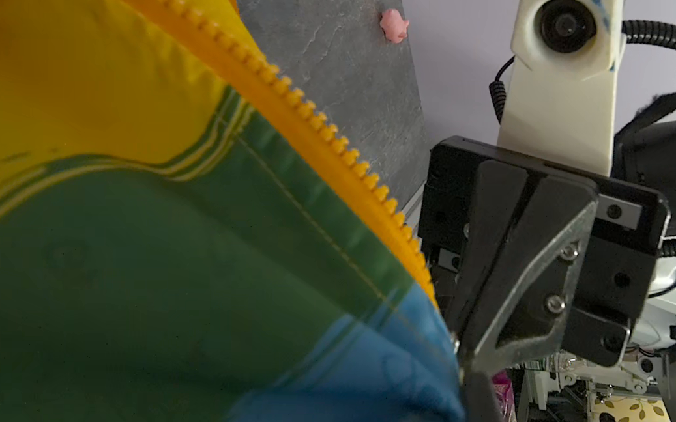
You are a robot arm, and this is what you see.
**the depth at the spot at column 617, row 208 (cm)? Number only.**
14.5

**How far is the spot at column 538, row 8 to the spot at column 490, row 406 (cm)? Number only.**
11.0

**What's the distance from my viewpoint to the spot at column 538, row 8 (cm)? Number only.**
12.5

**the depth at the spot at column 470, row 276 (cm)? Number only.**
12.5

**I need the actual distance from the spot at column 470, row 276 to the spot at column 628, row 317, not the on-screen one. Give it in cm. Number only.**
7.6

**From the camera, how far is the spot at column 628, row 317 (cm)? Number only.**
14.9

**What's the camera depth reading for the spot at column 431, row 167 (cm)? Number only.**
18.0

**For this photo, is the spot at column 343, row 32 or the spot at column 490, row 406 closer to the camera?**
spot at column 490, row 406

